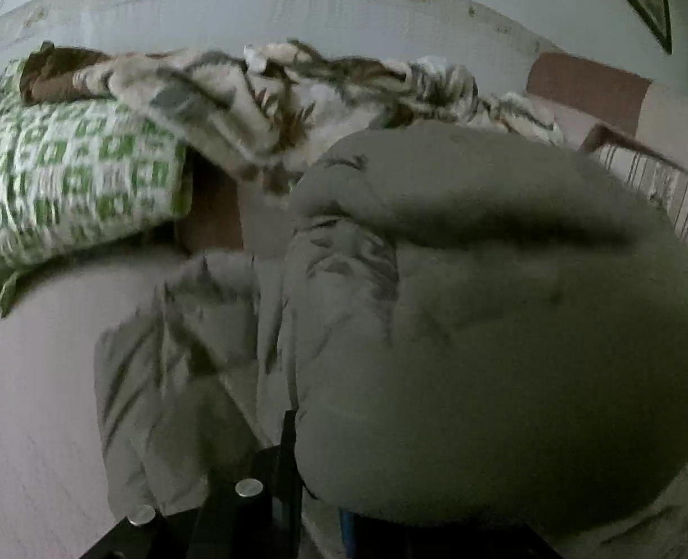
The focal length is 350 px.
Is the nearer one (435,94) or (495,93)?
(435,94)

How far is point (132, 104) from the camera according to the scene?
1.109ft

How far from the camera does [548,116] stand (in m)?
0.722

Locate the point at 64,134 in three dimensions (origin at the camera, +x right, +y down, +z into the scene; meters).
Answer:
(-0.333, -0.199, 0.300)

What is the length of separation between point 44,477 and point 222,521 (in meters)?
0.271

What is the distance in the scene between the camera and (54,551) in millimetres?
124

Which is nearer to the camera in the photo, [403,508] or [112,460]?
[403,508]

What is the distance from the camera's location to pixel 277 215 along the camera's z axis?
19.57 inches

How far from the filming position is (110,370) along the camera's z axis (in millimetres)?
222

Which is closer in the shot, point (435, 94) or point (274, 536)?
point (274, 536)

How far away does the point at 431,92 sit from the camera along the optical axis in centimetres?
64.6

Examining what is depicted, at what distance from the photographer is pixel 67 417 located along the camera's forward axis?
227mm

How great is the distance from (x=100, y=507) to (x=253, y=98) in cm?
52.4

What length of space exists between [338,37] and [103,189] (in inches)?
22.21

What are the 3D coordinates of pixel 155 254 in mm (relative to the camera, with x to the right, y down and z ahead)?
(-276, -45, 465)

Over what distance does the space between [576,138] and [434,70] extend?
0.419 m

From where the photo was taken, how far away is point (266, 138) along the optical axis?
0.440m
